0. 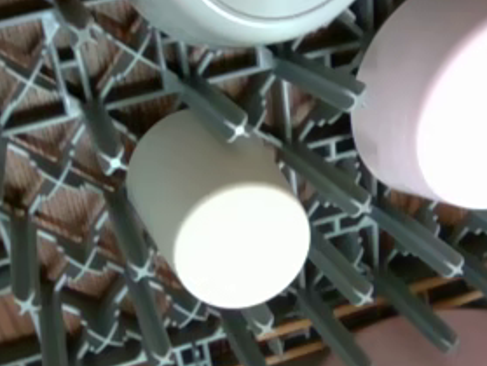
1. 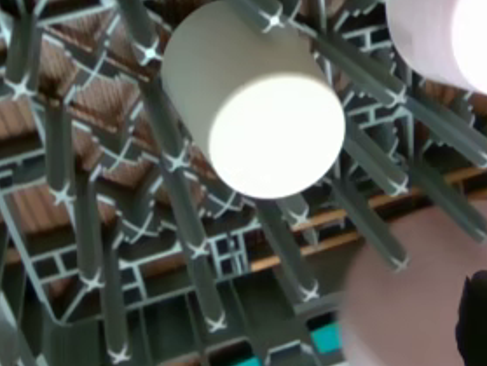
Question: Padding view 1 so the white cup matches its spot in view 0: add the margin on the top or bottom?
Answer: top

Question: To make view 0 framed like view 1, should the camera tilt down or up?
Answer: down

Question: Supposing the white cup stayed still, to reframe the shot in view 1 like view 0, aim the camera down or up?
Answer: up

